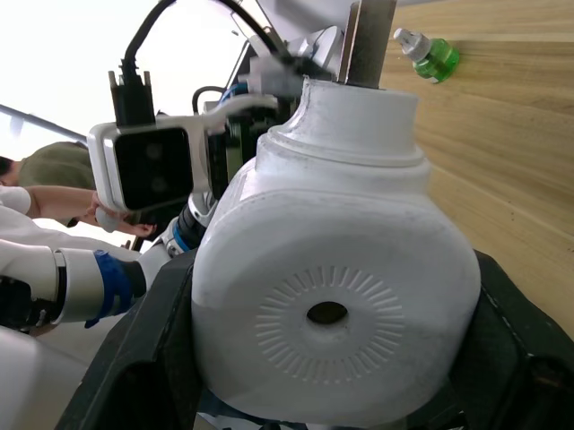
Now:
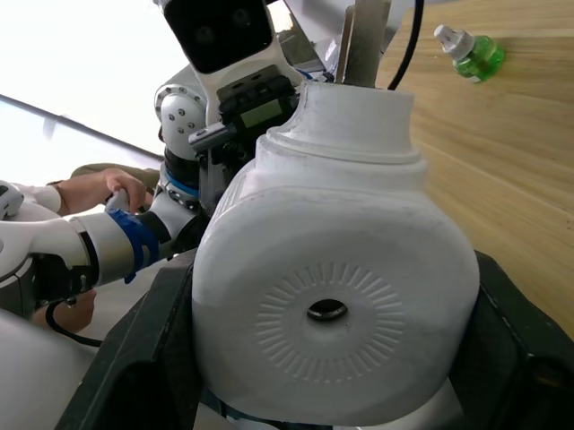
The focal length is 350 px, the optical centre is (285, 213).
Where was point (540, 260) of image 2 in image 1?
[488, 250]
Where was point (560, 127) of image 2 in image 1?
[506, 126]
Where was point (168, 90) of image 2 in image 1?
moved
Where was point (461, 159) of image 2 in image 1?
hidden
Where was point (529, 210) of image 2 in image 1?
[479, 203]
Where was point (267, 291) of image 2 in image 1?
moved
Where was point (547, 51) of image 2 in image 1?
[495, 54]
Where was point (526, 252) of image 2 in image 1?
[476, 243]
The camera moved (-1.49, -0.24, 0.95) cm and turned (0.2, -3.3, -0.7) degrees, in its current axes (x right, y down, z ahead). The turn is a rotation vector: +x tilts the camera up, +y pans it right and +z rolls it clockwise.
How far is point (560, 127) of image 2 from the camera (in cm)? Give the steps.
Match in image 1: (506, 126)
Lens distortion: too large to triangulate
Depth by eye ~ 29.6 cm
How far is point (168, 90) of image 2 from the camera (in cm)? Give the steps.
Match in image 1: it moved, so can't triangulate
Depth by eye ~ 25.6 cm
